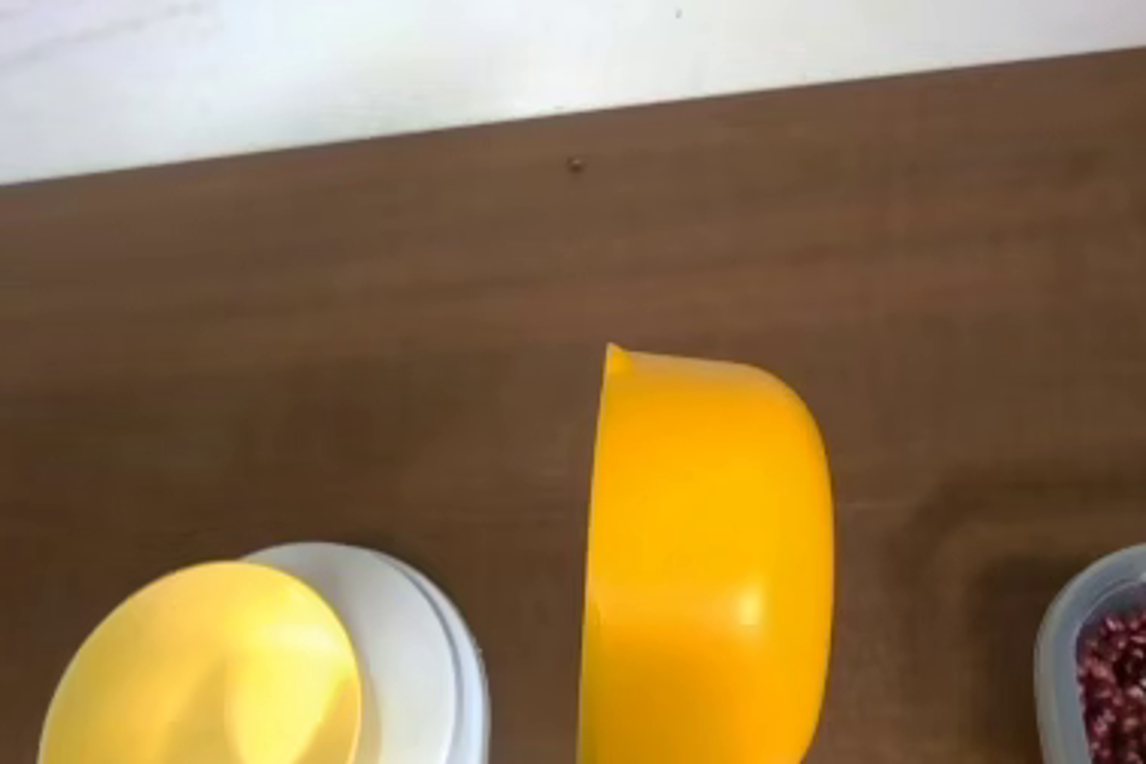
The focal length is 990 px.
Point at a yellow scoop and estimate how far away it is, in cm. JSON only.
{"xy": [204, 717], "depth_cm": 38.0}
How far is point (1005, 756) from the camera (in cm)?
35.8
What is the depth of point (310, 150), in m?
0.564
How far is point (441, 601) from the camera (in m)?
0.401
